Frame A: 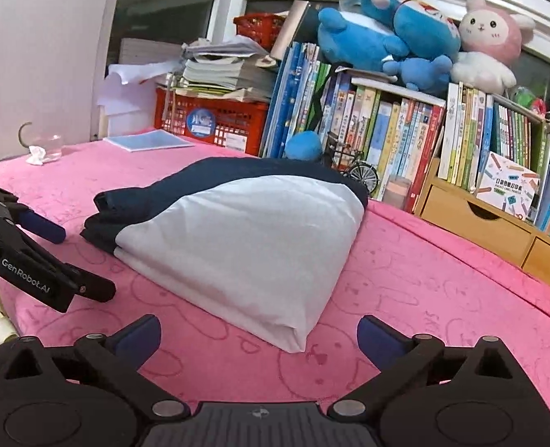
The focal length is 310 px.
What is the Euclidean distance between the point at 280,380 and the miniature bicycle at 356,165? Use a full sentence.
The miniature bicycle at 356,165 lies at a distance from the point at 280,380 of about 525 mm.
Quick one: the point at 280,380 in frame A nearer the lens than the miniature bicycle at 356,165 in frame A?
Yes.
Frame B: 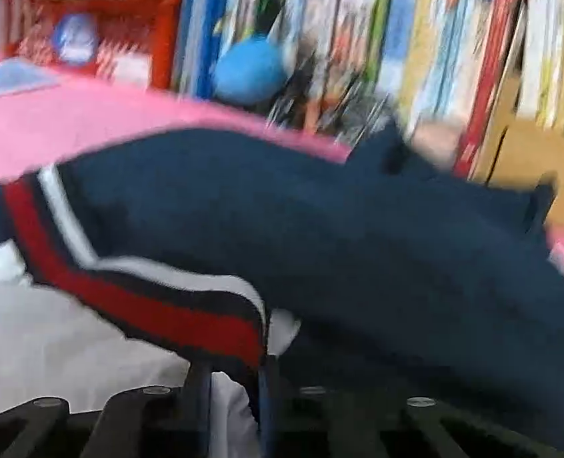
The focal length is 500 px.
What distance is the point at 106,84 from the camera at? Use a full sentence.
From the lens, the point at 106,84 is about 580 mm away.
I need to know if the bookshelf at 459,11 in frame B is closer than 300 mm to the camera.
No.
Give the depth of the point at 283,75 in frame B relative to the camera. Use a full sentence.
The range from the camera to the point at 283,75 in frame B is 514 mm.
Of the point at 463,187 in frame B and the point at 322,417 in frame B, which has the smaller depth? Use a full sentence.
Looking at the point at 463,187 in frame B and the point at 322,417 in frame B, what sits nearer the lens is the point at 322,417 in frame B.
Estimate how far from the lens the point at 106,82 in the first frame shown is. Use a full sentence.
Along the camera's viewing axis, the point at 106,82 in the first frame shown is 634 mm out.
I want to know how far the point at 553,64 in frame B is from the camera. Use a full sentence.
The estimated depth of the point at 553,64 in frame B from the camera is 436 mm.
